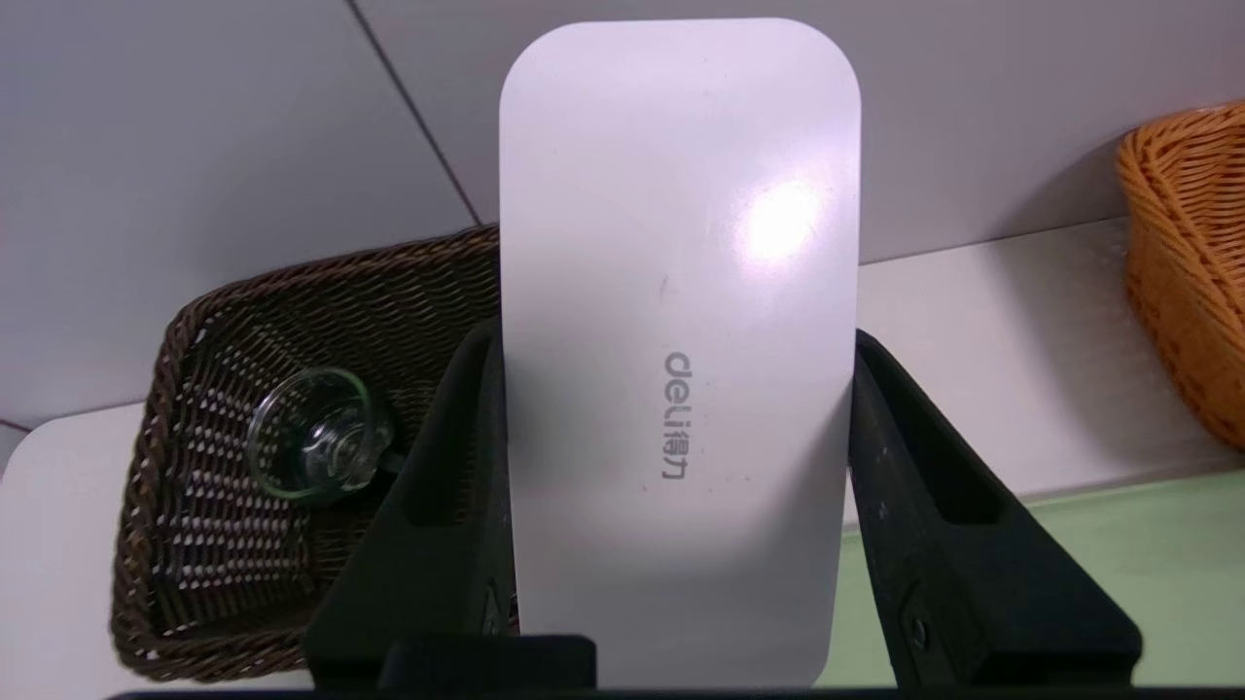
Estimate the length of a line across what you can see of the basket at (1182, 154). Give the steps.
Actual size ≈ 14.7 cm
Edges: (1181, 114), (1181, 396)
Apparent size = 396 - 114 = 282 px
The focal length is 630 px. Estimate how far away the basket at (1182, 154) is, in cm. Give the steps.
Distance from the camera = focal length * actual size / apparent size = 630 * 14.7 / 282 = 32.8 cm
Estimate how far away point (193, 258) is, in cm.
33.4
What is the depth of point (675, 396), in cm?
11.1
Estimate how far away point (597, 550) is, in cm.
11.9
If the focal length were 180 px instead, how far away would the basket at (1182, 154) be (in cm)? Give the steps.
Distance from the camera = focal length * actual size / apparent size = 180 * 14.7 / 282 = 9.4 cm
